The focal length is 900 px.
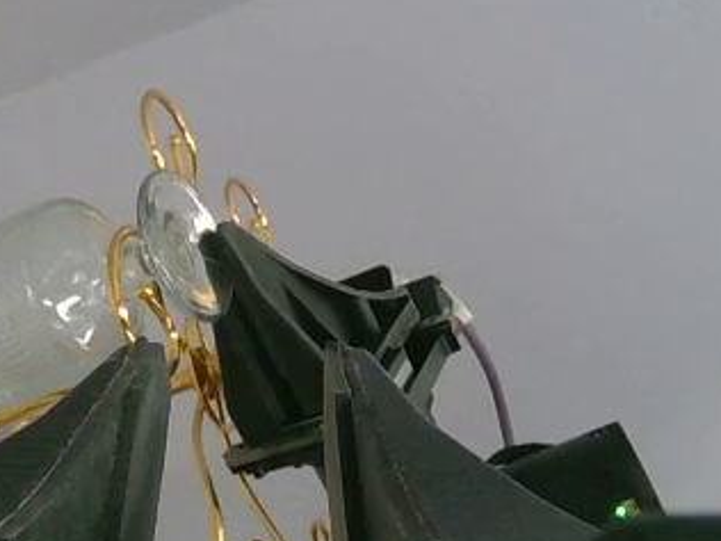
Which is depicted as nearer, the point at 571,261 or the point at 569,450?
the point at 569,450

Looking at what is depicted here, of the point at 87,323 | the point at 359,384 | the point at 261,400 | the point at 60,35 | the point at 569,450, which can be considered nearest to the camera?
the point at 359,384

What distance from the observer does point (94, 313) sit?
31.0cm

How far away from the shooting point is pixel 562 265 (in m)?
0.676

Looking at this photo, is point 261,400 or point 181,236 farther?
point 261,400

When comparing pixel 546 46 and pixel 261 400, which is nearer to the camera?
pixel 261 400

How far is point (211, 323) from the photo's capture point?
0.335m

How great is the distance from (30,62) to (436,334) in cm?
44.4

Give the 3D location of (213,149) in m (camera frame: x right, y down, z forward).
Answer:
(-0.120, -0.098, 0.718)

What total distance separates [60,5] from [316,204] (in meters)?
0.241

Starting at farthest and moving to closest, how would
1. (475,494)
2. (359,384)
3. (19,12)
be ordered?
(19,12) → (359,384) → (475,494)

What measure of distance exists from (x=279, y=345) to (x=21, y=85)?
496 mm

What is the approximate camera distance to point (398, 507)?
0.086 m

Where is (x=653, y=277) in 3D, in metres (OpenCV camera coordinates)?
(0.210, 0.005, 0.665)

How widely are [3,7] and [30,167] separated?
195mm

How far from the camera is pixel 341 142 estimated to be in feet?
2.301

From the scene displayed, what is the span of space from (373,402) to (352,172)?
0.593 m

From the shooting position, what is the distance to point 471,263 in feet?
2.255

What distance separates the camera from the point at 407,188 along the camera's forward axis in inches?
27.31

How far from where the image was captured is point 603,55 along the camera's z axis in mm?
667

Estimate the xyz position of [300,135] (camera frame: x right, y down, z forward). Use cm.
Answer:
(-4.9, -10.7, 70.6)

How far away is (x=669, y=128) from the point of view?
66.0 cm

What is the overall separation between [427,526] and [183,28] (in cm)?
69.5
